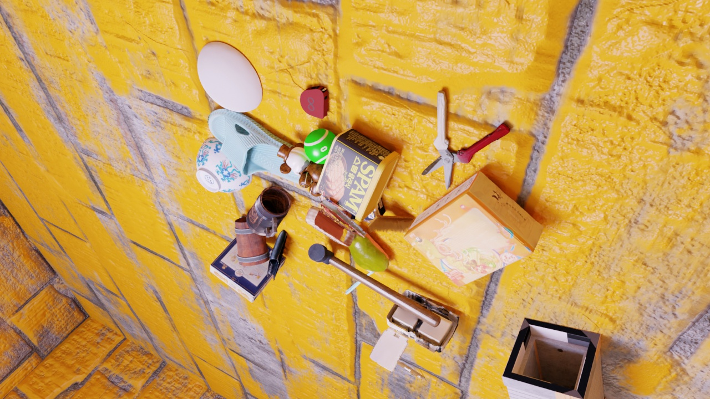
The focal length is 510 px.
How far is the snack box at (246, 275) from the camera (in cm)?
135.6
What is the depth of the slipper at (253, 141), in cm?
106.4
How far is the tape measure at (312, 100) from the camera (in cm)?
91.0
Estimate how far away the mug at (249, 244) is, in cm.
131.0
